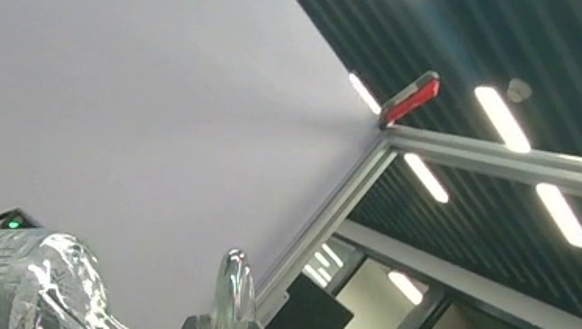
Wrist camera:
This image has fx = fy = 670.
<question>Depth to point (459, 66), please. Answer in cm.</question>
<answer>around 354.9 centimeters</answer>
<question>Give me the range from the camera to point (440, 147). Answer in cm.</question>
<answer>around 100.2 centimeters</answer>
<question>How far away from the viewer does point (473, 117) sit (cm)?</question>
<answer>around 387.9 centimeters</answer>
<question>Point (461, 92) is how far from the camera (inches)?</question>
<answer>around 148.7 inches</answer>
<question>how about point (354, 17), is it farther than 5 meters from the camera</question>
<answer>no</answer>
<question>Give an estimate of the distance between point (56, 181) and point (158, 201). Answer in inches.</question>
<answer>around 5.6 inches</answer>
